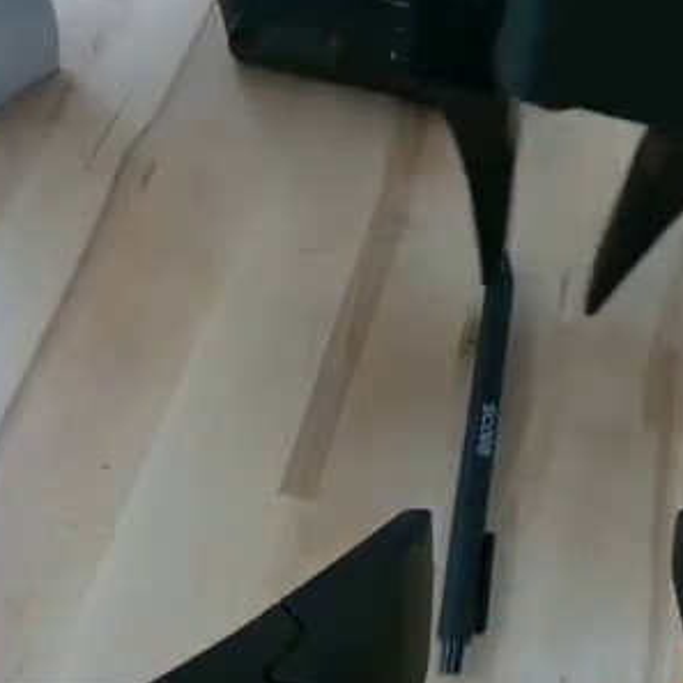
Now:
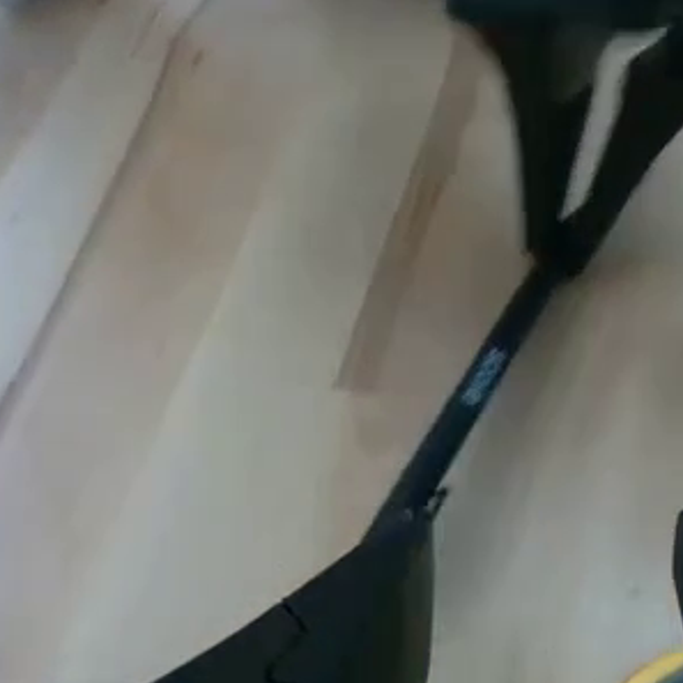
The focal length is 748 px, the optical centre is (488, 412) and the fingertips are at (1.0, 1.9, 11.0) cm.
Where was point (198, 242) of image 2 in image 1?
[145, 358]
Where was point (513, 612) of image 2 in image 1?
out of view
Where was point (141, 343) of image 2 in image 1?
[92, 455]
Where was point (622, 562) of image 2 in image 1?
[553, 650]
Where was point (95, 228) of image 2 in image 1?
[46, 342]
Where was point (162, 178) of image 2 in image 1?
[110, 294]
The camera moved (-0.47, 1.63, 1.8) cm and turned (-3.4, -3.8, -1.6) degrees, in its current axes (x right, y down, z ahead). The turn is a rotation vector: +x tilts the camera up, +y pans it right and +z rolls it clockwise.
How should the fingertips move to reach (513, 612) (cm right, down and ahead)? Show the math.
Match in image 1: out of view, so can't triangulate
Depth ~ 19.3 cm
Right of the camera = (x - centre x) * depth / focal length = (513 - 488) * 19.3 / 748 = 0.6 cm
Down from the camera = (y - centre y) * depth / focal length = (612 - 412) * 19.3 / 748 = 5.2 cm
From the fingertips = (right, down, depth) - fingertips = (0.6, 5.2, 19.3) - (1.0, 1.9, 11.0) = (-0.4, 3.3, 8.3) cm
Between the fingers? no
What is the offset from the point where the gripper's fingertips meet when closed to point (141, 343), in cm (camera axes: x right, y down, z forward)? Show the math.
Match in image 1: (92, 455)
Lens distortion: small
Corrected for the turn = (92, 455) rotated by (3.4, 3.8, 1.6) degrees = (153, 400)
Shift in y = 400 - 343 = 57 px
Pixels from centre = 400 - 412 = -12 px
Depth = (focal length * move down - pixels from centre * move ahead) / shift = (748 * 1.63 - (-12) * 1.8) / 57 = (1219.24 - (-21.6)) / 57 = 1240.84 / 57 = 21.8 cm
Right of the camera = (x - centre x) * depth / focal length = (141 - 488) * 21.8 / 748 = -10.1 cm
Down from the camera = (y - centre y) * depth / focal length = (343 - 412) * 21.8 / 748 = -2.0 cm
From the fingertips = (right, down, depth) - fingertips = (-10.1, -2.0, 21.8) - (1.0, 1.9, 11.0) = (-11.1, -3.9, 10.8) cm
Between the fingers? no
